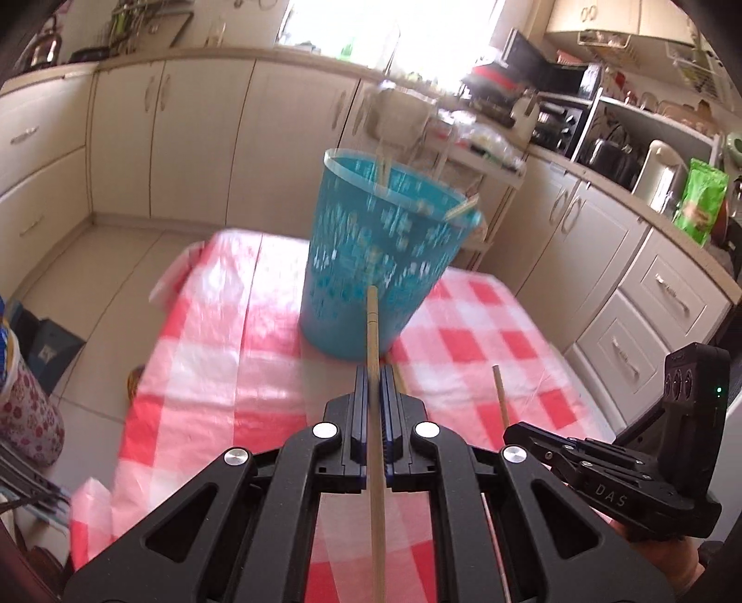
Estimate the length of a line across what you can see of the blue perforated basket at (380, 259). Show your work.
Actual size ≈ 10.6 cm
Edges: (309, 248), (443, 272)
Apparent size = √((443 − 309)² + (272 − 248)²) = 136 px
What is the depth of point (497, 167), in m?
0.756
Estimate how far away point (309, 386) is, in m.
0.224
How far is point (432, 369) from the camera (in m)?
0.285
